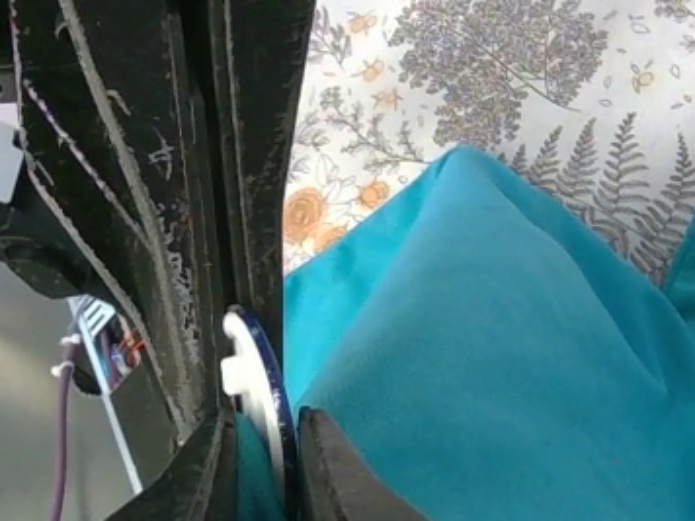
Query: which one closer to camera, point (660, 6) or point (94, 482)?
Result: Point (660, 6)
Query: which one closer to camera, point (578, 326) or point (586, 178)?
Result: Point (578, 326)
Query: which one closer to camera, point (602, 94) or point (231, 334)?
Result: Point (231, 334)
Query: What is the distance between the camera and point (643, 168) in cm?
Result: 42 cm
Query: What is the true 3D distance from point (586, 178) to point (602, 94) in cm?
Result: 5 cm
